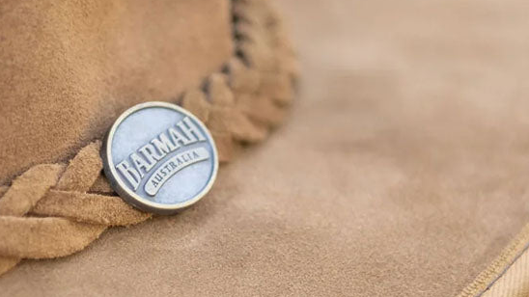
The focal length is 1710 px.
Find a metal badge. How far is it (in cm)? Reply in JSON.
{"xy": [160, 157], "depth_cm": 32.4}
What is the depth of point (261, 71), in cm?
35.7
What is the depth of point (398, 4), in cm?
40.7
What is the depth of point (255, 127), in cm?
34.8
